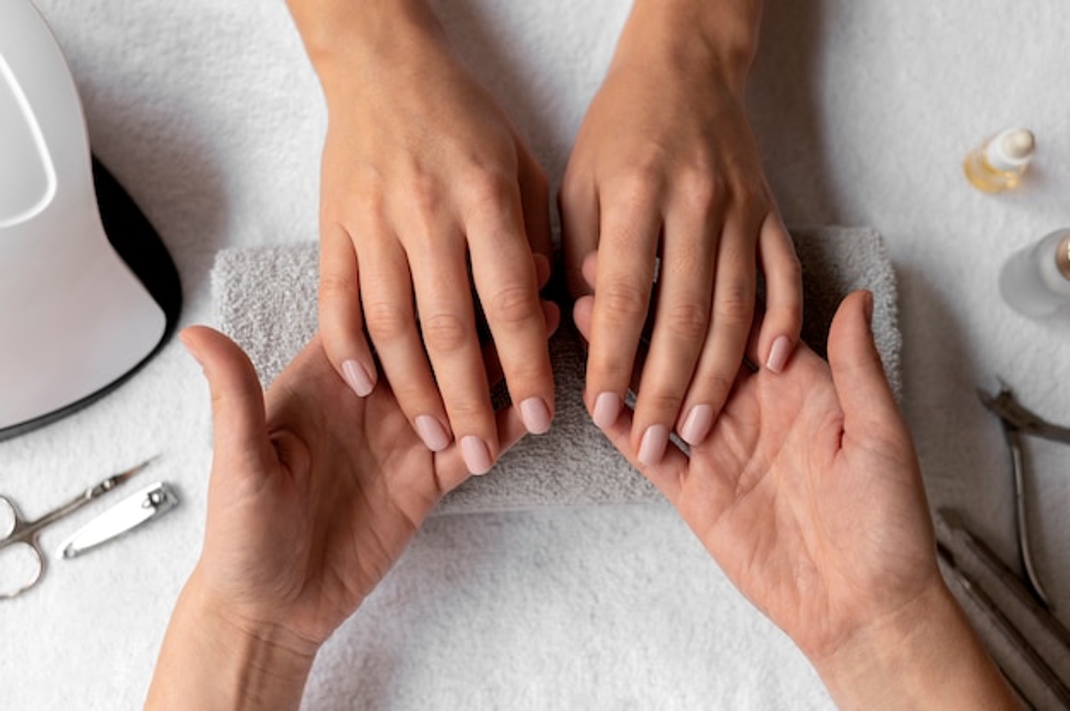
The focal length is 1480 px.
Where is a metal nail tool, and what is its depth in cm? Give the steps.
Location: (120, 518)
Opposite edges: (58, 554), (171, 491)
Size in the image = sqrt((171 - 58)^2 + (554 - 491)^2) = 129 px
Real size: about 5.6 cm
Distance = focal length * real size / size in the image = 1480 * 5.6 / 129 = 64.2 cm
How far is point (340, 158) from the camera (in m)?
0.604
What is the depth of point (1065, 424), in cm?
65.9
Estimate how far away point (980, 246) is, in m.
0.671
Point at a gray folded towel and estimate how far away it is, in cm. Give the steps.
Location: (571, 443)
Opposite edges: (253, 361), (899, 351)
Size in the image = sqrt((899 - 253)^2 + (361 - 351)^2) = 646 px
Real size: about 26.7 cm
Distance = focal length * real size / size in the image = 1480 * 26.7 / 646 = 61.2 cm
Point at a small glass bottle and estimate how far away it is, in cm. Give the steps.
Location: (1000, 161)
Opposite edges: (971, 183), (1031, 135)
Size in the image = sqrt((1031 - 971)^2 + (183 - 135)^2) = 77 px
Real size: about 3.4 cm
Distance = focal length * real size / size in the image = 1480 * 3.4 / 77 = 65.4 cm
